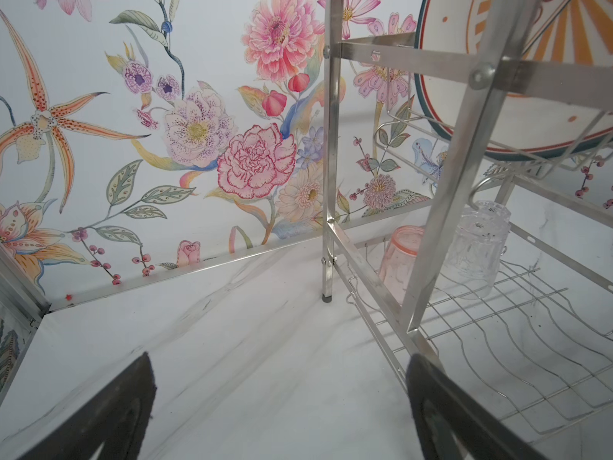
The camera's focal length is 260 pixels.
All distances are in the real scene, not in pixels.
The estimated distance from the point at [431, 406] to the point at [5, 110] is 0.52 m.
Looking through the camera, the pink tumbler at pixel [400, 263] is about 0.34 m away.
The difference in camera distance, the point at [209, 381] minus the point at [431, 406], is 0.25 m.
The camera sees the point at [5, 110] at a depth of 0.29 m.
